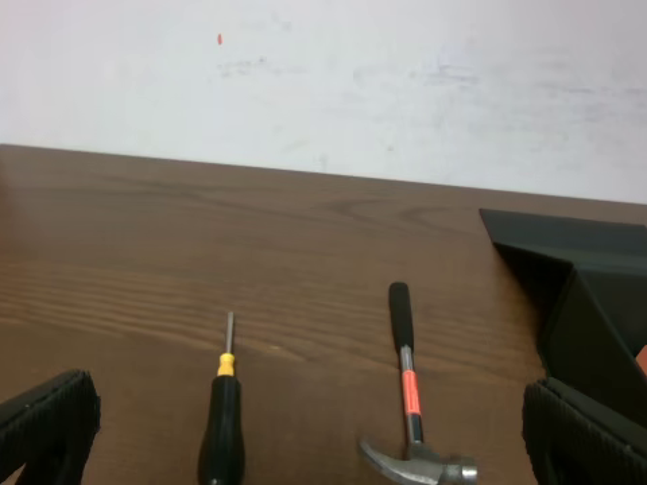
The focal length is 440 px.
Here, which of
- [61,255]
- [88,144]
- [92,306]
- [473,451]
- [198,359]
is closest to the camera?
[473,451]

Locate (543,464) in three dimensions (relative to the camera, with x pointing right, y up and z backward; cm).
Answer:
(4.4, -4.5, -8.8)

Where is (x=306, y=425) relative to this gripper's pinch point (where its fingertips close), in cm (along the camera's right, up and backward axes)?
(-0.8, -8.3, -18.4)

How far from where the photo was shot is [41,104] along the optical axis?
62.4cm

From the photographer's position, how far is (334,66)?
0.545m

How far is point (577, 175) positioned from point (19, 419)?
648mm

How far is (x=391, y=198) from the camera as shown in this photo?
1.857 feet

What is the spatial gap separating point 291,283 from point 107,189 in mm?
309

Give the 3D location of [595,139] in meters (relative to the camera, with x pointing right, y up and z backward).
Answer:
(0.340, 0.129, -0.553)

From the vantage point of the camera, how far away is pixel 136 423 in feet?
0.896

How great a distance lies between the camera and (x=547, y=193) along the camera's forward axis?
59.7 cm

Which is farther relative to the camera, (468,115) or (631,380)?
(468,115)

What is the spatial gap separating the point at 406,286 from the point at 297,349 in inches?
4.89

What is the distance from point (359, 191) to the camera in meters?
0.581

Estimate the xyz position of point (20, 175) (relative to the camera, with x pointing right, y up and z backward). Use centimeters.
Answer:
(-40.8, 9.0, -57.5)

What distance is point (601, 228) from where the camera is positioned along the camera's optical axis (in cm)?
52.3

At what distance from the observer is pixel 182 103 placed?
595mm

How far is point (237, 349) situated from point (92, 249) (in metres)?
0.213

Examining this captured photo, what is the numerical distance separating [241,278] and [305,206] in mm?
157

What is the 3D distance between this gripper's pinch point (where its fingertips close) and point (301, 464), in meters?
0.189

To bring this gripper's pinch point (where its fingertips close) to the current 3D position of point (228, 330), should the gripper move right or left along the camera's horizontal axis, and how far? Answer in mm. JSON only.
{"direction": "left", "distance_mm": 73}

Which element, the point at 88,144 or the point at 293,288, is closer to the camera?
the point at 293,288

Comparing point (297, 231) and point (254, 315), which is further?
point (297, 231)

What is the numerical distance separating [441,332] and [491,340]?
0.040m

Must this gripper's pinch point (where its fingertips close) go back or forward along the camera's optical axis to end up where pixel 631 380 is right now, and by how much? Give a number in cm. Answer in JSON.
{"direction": "forward", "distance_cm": 13.6}

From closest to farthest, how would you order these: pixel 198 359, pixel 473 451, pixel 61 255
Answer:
1. pixel 473 451
2. pixel 198 359
3. pixel 61 255

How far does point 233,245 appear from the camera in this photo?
1.495 ft
